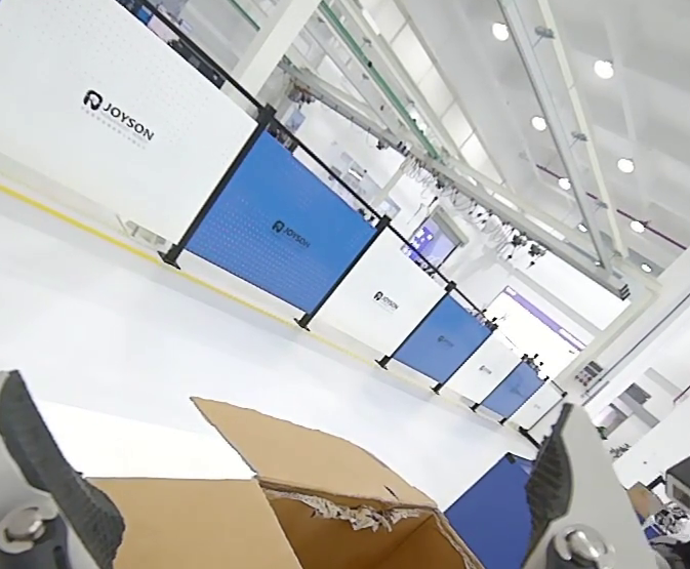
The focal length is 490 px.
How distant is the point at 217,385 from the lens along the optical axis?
2271 mm

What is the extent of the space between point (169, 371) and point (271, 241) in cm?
172.9

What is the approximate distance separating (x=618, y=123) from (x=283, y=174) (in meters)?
7.323

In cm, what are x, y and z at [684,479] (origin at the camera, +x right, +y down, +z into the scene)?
(27.5, 15.4, 38.2)

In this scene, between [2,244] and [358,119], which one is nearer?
[2,244]

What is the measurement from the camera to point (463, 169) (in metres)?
9.489

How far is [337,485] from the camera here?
41.0 centimetres

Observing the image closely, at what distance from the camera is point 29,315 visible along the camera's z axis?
66.26 inches

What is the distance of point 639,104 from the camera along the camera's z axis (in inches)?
311.25

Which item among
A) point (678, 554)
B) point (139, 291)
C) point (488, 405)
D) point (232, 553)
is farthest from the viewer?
point (488, 405)

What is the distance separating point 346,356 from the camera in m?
4.488

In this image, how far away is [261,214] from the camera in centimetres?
347.0

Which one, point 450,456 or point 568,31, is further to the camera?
point 568,31

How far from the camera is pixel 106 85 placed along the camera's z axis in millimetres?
2574

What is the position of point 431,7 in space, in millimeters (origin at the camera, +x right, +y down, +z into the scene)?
(1284, -4143, 8334)

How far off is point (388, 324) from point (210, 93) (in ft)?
9.160

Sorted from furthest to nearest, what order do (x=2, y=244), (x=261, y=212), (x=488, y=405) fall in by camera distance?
(x=488, y=405) → (x=261, y=212) → (x=2, y=244)

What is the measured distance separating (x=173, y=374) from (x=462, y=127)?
889.5 cm

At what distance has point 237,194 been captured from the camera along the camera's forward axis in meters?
3.289

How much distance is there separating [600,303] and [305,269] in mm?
6960

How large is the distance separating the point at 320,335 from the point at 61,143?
2.510 metres

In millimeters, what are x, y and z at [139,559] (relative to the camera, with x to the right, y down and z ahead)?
(-97, 128, 206)
